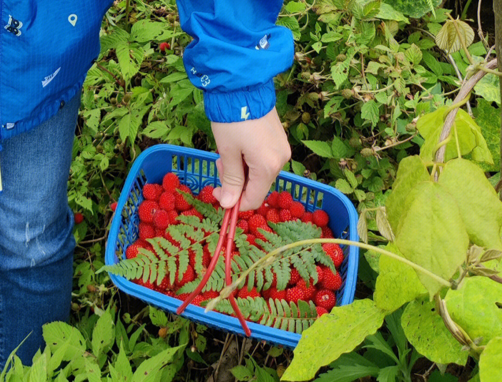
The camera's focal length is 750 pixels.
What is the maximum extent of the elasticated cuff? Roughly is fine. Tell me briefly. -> close to 66mm
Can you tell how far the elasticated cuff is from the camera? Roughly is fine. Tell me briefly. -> Roughly 691mm.
